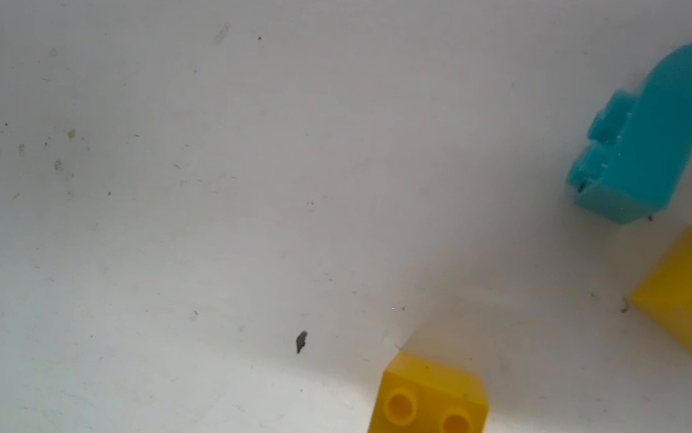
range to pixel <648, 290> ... 13.2 centimetres
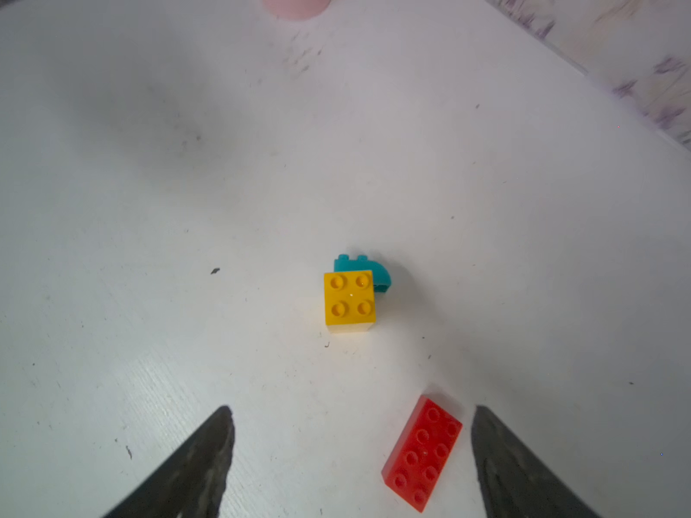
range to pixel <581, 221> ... 29.2 centimetres
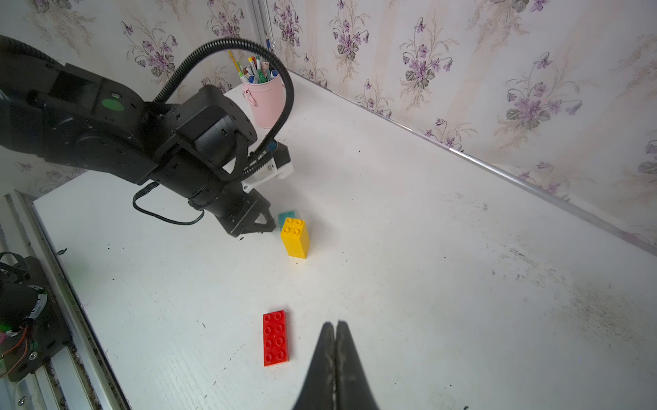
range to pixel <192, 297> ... 38.3 centimetres
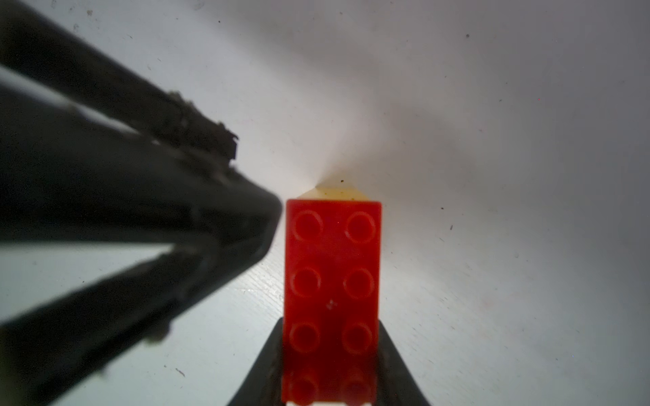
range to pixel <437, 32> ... 15.8 centimetres
